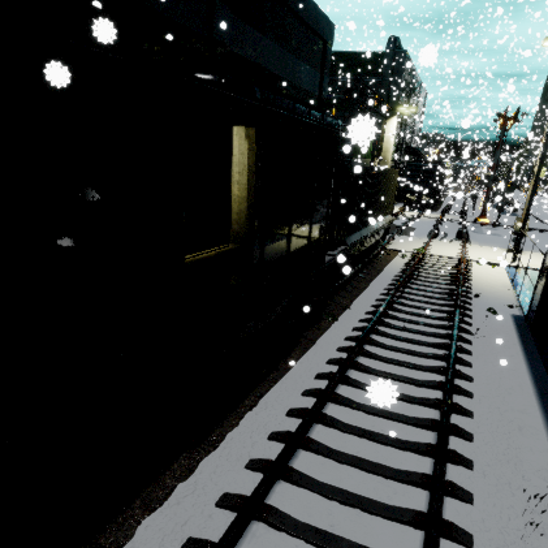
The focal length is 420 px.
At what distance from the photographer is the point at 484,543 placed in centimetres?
455

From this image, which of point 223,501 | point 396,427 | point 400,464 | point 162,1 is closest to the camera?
point 223,501

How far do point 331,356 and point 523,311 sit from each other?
8236 millimetres

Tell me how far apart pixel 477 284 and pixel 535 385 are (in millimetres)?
8958

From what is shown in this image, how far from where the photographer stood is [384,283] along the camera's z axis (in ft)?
53.3

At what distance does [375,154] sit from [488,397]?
37796 millimetres

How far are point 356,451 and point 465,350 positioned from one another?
17.1ft

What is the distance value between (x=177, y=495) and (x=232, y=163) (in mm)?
9155

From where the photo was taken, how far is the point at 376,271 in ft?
59.9

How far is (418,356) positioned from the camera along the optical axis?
9642 millimetres

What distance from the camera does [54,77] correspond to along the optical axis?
7.45 feet

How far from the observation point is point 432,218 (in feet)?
136

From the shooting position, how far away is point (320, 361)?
9225mm

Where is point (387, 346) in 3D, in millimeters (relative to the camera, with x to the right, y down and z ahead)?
(2791, 1817, 9975)

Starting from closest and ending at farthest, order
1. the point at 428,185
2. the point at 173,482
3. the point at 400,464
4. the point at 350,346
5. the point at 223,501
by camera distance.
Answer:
the point at 223,501 < the point at 173,482 < the point at 400,464 < the point at 350,346 < the point at 428,185

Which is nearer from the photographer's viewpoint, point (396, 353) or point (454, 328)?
point (396, 353)

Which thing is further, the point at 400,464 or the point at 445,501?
the point at 400,464

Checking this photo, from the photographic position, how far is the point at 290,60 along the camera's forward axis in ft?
65.9

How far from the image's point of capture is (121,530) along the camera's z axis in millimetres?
4614

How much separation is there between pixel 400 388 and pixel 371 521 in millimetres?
3662

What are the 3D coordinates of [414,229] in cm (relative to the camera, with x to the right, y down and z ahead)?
(1119, -332, 3338)

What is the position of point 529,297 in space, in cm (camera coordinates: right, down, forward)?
(979, 95, 1568)

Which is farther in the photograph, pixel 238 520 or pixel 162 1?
pixel 162 1
